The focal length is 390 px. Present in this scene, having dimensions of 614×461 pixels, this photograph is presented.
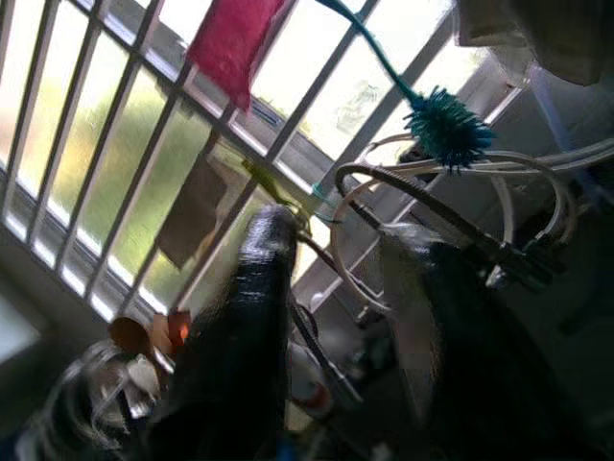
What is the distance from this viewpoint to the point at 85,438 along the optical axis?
0.70m

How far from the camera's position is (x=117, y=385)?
2.458 feet

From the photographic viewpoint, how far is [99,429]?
683 mm

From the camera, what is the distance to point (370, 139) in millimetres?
585

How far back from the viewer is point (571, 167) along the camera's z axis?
0.39 meters

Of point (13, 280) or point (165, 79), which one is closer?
point (165, 79)

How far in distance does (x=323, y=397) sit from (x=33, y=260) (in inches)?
30.48

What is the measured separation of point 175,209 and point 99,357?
1.082 ft

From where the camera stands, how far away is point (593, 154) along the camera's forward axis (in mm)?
390

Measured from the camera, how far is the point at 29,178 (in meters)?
0.92

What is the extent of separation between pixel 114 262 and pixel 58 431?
14.14 inches

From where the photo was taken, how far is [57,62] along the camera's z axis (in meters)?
0.79

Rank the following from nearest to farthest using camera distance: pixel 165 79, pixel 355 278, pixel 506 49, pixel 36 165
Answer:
1. pixel 506 49
2. pixel 355 278
3. pixel 165 79
4. pixel 36 165

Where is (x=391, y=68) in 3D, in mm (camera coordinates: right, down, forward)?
(94, -176, 427)

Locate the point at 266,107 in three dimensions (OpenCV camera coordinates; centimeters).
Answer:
(-6.8, -19.7, 63.6)

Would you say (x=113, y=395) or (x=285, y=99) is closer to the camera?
(x=285, y=99)

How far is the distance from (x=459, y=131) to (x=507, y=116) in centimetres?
15.8
